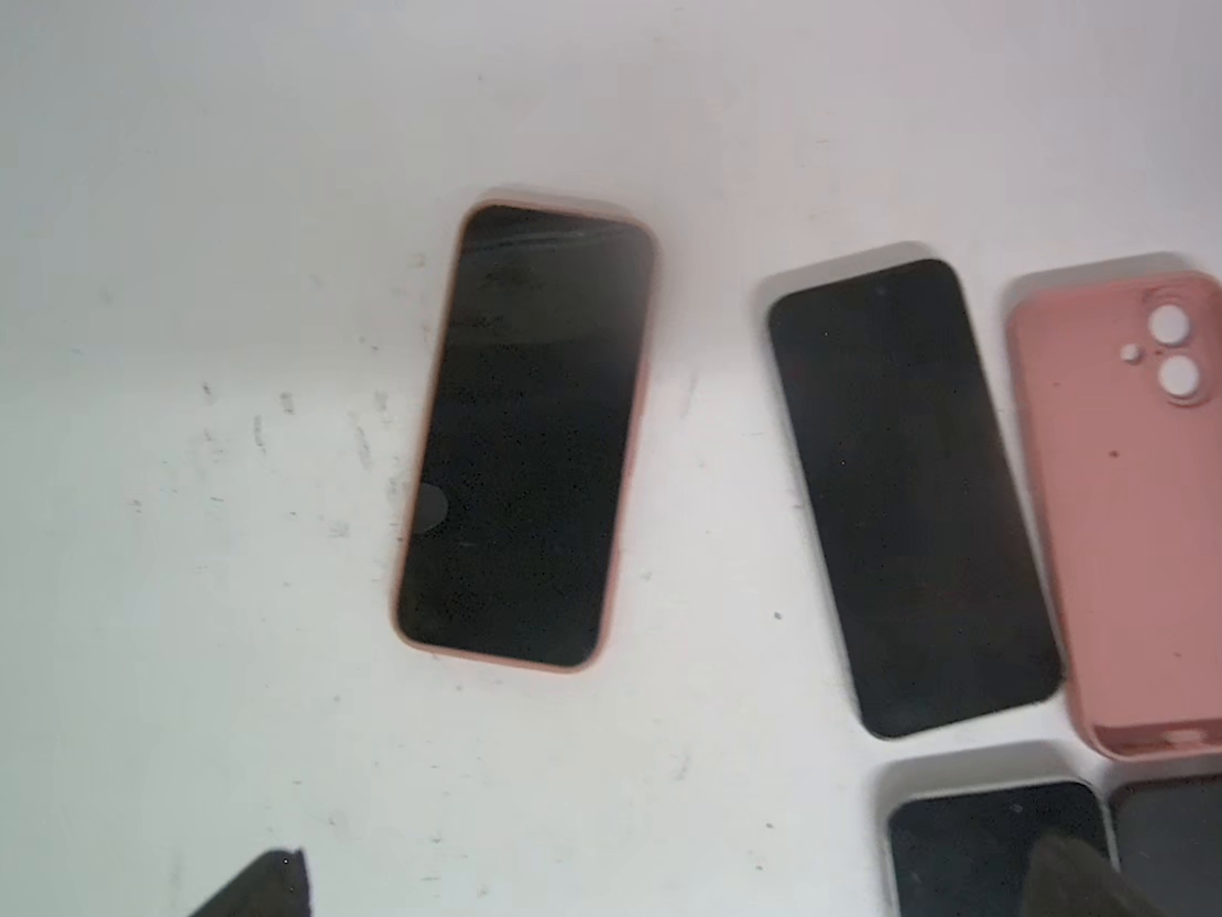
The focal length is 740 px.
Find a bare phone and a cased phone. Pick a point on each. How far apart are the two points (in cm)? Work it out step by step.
Bare phone: pixel (910, 490), depth ≈ 25.3 cm
Cased phone: pixel (525, 435), depth ≈ 25.7 cm
Difference in the image plane ≈ 13.3 cm
Depth difference = 25.7 - 25.3 = 0.4 cm
Straight-line distance = sqrt(difference in the image plane^2 + depth difference^2) = sqrt(13.3^2 + 0.4^2) = 13.3 cm
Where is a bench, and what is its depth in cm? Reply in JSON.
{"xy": [30, 215], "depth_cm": 28.2}
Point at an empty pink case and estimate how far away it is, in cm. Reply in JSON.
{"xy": [1153, 501], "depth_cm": 25.7}
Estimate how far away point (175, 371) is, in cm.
27.2
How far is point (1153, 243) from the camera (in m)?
0.272
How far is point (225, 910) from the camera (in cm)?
8.0
